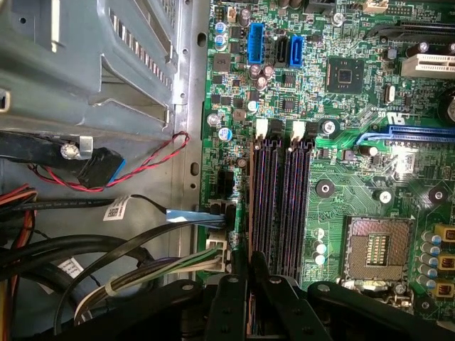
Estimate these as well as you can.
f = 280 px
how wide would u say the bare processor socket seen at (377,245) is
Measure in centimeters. 4.2 centimetres
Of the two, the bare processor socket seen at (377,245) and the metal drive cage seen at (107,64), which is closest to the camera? the metal drive cage
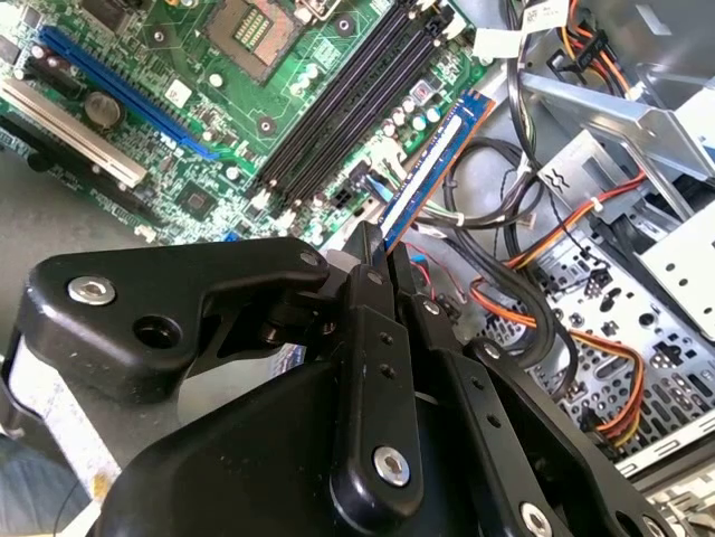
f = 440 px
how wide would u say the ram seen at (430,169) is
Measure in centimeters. 1.1 centimetres
